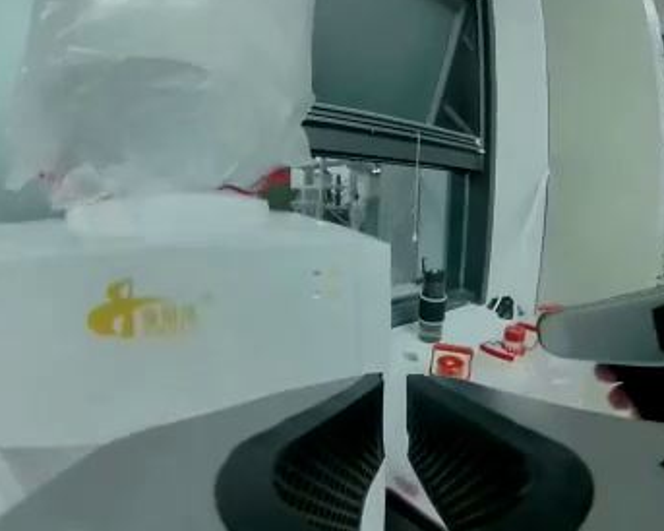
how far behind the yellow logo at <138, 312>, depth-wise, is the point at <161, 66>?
3.4 centimeters.
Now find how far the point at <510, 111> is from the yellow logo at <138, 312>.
133.1 centimeters.
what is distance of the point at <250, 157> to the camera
26.9 centimeters.
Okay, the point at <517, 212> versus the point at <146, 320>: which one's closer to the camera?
The point at <146, 320>.
